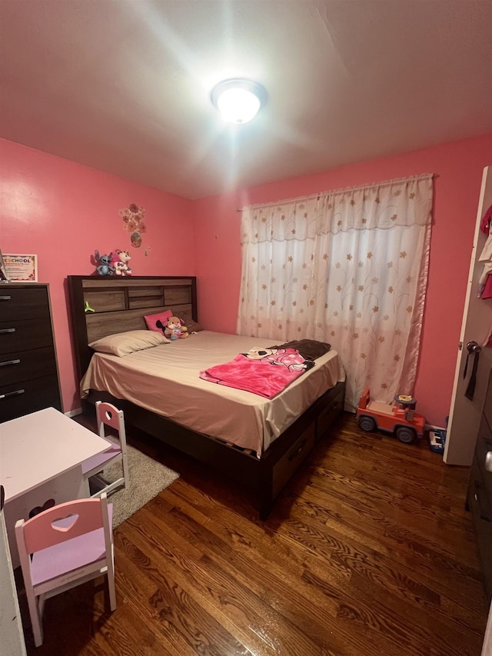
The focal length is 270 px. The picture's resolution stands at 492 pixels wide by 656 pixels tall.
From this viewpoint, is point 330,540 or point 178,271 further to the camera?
point 178,271

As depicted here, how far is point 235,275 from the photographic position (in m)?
3.64

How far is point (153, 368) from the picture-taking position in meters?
2.28

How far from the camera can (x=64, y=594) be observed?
50.8 inches

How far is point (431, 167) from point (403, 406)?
2.14m

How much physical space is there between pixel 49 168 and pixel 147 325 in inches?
69.3

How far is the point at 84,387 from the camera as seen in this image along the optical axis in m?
2.72

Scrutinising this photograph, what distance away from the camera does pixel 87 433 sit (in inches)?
59.0

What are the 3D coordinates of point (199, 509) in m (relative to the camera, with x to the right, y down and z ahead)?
(-0.30, 1.16, 1.75)

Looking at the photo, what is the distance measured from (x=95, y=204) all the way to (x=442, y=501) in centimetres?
391

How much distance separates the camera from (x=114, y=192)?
300cm

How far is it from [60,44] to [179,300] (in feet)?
8.76

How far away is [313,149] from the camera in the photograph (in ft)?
7.77

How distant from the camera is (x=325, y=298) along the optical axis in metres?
2.94

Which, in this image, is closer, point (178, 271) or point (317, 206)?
point (317, 206)

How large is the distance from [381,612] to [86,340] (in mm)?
2959

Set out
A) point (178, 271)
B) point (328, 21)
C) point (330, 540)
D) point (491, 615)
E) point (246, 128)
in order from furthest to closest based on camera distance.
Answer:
point (178, 271) → point (246, 128) → point (330, 540) → point (328, 21) → point (491, 615)

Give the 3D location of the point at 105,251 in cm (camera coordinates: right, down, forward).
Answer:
(-153, -83, 299)

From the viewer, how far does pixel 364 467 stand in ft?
7.06

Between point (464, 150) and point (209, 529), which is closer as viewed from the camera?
point (209, 529)

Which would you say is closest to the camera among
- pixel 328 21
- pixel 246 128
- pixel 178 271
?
pixel 328 21

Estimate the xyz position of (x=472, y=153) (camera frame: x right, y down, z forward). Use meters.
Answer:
(1.78, -1.37, 2.16)

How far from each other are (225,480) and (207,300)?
2.54 m
